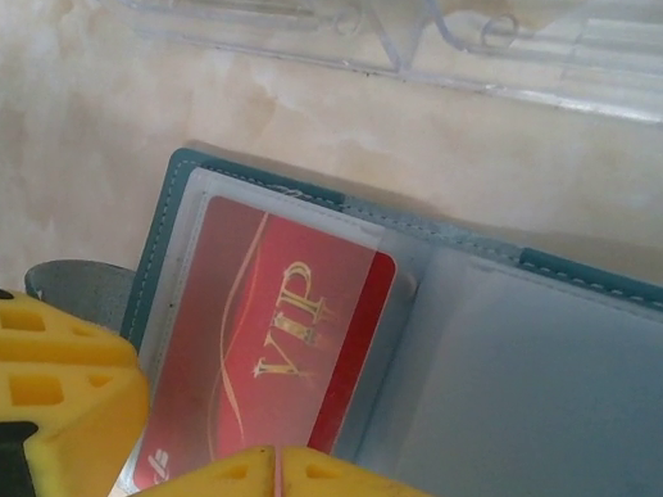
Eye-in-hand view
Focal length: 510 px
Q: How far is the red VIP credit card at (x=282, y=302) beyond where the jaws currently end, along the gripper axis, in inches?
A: 1.4
